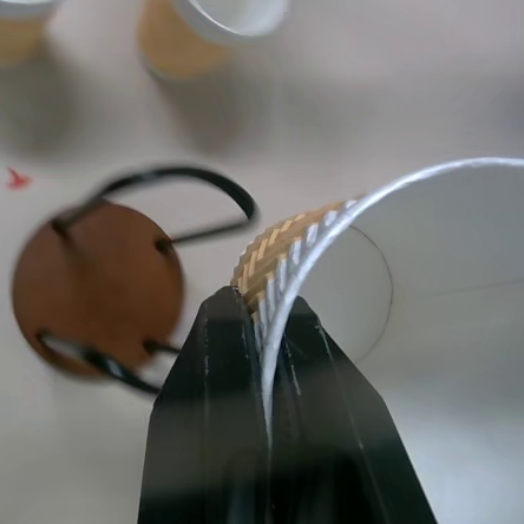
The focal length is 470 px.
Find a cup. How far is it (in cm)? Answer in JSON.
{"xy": [198, 15], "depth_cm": 24.3}
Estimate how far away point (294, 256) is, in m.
0.074
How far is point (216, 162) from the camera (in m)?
0.339
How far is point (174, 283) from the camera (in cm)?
30.1
